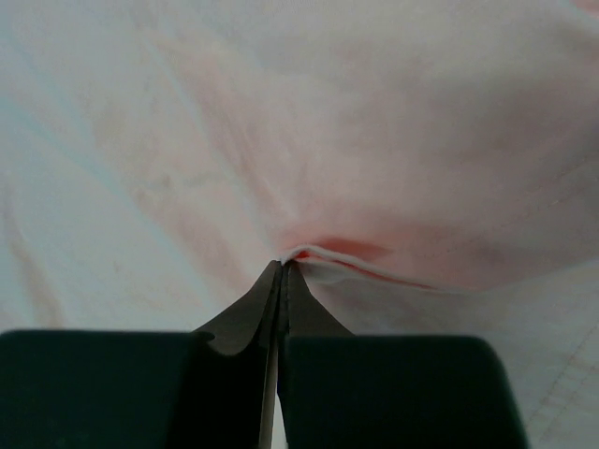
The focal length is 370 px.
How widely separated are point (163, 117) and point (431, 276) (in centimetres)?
14.8

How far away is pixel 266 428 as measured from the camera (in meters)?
0.076

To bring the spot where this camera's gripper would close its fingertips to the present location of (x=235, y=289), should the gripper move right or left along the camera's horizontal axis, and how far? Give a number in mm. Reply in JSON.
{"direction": "left", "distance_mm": 29}

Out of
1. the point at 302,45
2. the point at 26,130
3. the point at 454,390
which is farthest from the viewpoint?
the point at 26,130

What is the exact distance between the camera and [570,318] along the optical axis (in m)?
0.131

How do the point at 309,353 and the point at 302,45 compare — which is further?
the point at 302,45

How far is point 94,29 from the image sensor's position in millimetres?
186

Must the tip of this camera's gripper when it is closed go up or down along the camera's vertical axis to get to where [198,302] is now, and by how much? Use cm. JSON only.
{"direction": "down", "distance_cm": 2.7}

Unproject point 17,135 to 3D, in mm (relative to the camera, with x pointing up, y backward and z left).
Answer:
(65, -246, 192)

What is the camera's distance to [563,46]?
10.8 centimetres

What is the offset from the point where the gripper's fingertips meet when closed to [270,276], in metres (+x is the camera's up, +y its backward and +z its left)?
(0.001, 0.025, 0.004)

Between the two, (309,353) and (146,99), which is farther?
(146,99)

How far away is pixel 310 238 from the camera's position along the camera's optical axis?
16.8cm

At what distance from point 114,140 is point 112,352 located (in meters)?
0.203

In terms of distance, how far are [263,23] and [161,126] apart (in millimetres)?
75

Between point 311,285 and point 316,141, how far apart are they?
6.7cm

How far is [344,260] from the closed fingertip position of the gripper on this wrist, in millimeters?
27

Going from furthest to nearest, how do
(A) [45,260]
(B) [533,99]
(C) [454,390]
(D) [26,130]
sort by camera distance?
(A) [45,260] > (D) [26,130] > (B) [533,99] > (C) [454,390]

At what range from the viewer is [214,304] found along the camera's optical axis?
212mm

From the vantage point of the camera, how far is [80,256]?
0.852 feet

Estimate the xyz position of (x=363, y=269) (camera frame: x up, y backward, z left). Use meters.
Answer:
(-0.017, -0.158, -0.027)

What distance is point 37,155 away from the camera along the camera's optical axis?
0.242 metres

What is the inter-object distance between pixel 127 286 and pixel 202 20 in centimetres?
17.3

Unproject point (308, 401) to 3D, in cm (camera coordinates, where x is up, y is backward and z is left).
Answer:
(-1.4, -3.0, -0.1)

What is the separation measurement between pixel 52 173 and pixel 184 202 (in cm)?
11.5

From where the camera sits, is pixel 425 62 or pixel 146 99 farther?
pixel 146 99

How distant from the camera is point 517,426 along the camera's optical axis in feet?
0.097
